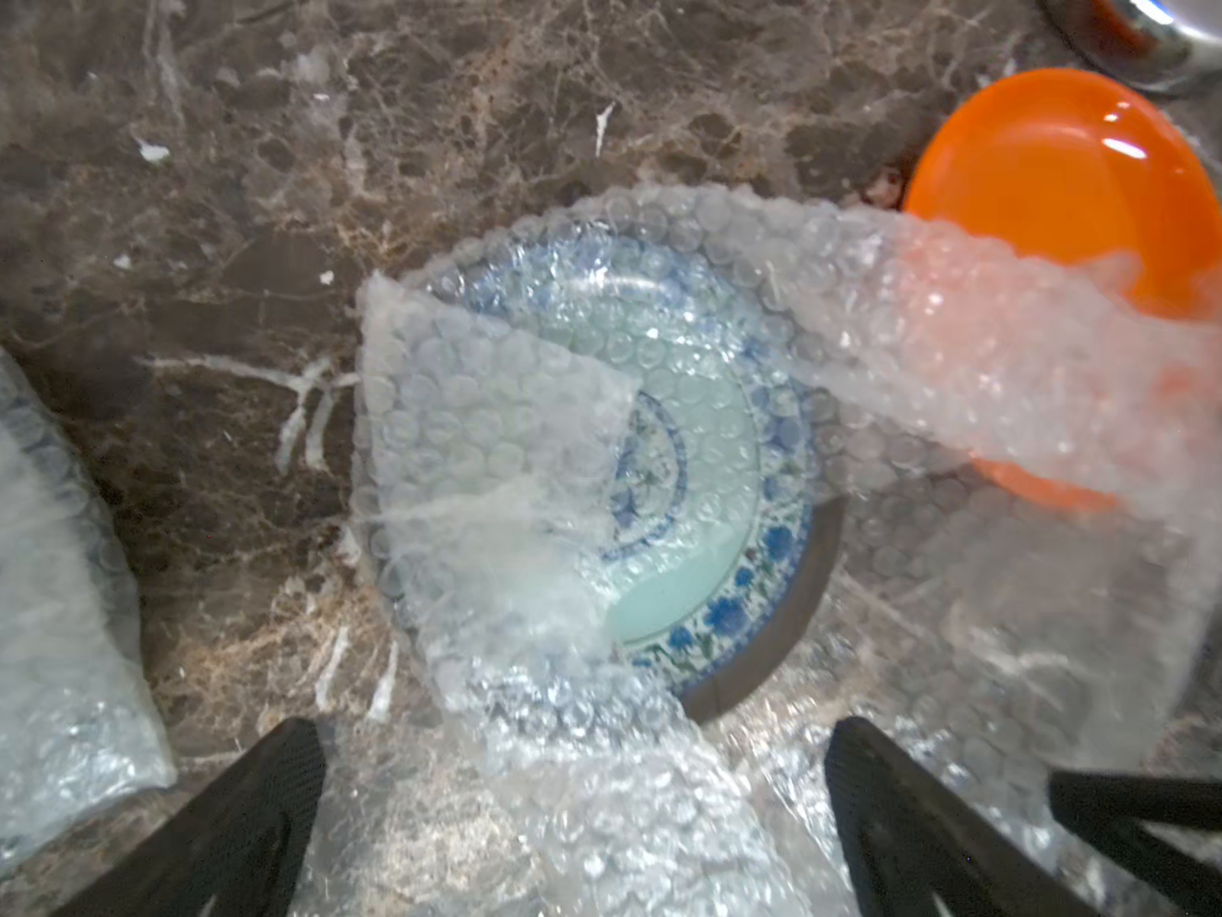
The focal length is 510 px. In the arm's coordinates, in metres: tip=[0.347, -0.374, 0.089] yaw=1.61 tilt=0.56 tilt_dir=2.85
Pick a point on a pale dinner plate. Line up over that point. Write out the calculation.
Pale dinner plate: pixel (701, 490)
Spot straight below the gripper: (534, 659)
Offset right in the image ≈ 0.059 m
Offset up in the image ≈ 0.045 m
Image right, in the arm's axes = (cos(yaw), sin(yaw)) = (cos(1.61), sin(1.61)) = (-0.039, 0.999)
Image up, in the arm's axes = (-sin(yaw), cos(yaw)) = (-0.999, -0.039)
Move = offset right × image right + offset up × image up = 0.059 × (-0.039, 0.999) + 0.045 × (-0.999, -0.039) = (-0.047, 0.057) m
Goal = tip + move = (0.347, -0.374) + (-0.047, 0.057) = (0.300, -0.317) m
Distance to move = √((-0.047)² + 0.057²) = 0.074 m
Lined up before the move (within 0.02 m)? 0.074 ≥ 0.02, so no
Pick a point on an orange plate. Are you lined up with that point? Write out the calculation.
Orange plate: pixel (1068, 181)
Spot straight below the gripper: (534, 659)
Offset right in the image ≈ 0.212 m
Offset up in the image ≈ 0.159 m
Image right, in the arm's axes = (cos(yaw), sin(yaw)) = (cos(1.61), sin(1.61)) = (-0.039, 0.999)
Image up, in the arm's axes = (-sin(yaw), cos(yaw)) = (-0.999, -0.039)
Move = offset right × image right + offset up × image up = 0.212 × (-0.039, 0.999) + 0.159 × (-0.999, -0.039) = (-0.167, 0.206) m
Goal = tip + move = (0.347, -0.374) + (-0.167, 0.206) = (0.180, -0.168) m
Distance to move = √((-0.167)² + 0.206²) = 0.265 m
Lined up (within 0.02 m)? 0.265 ≥ 0.02, so no
